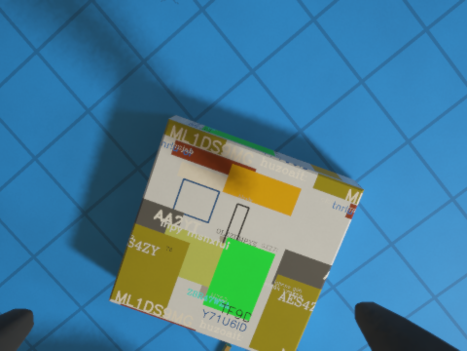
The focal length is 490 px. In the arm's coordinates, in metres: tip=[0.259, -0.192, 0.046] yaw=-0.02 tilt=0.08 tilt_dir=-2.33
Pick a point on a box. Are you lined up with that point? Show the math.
Box: at (233, 238)
Spot straight below the gripper: (206, 267)
Gap right in the image: about 0.012 m
Gap up in the image: about 0.012 m
Image right, in the arm's axes = (cos(yaw), sin(yaw)) = (cos(-0.02), sin(-0.02)) = (1.000, -0.020)
Image up, in the arm's axes = (-sin(yaw), cos(yaw)) = (0.020, 1.000)
Move = gap right * image right + gap up * image up = 0.012 * (1.000, -0.020) + 0.012 * (0.020, 1.000) = (0.012, 0.012) m
Goal = tip + move = (0.259, -0.192) + (0.012, 0.012) = (0.271, -0.180) m
Length of the move = sqrt(0.012^2 + 0.012^2) = 0.017 m
Lined up (within 0.02 m)? 0.017 < 0.02, so yes
